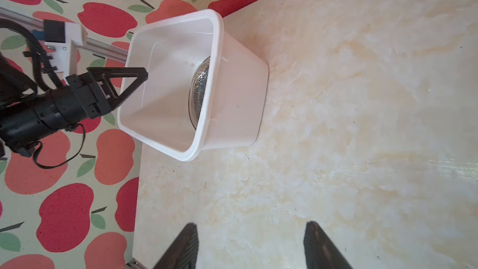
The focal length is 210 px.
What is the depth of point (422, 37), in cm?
30.2
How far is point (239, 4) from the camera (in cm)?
54.8
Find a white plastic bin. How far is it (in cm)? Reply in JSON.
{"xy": [173, 43], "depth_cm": 50.8}
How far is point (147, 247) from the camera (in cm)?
68.0
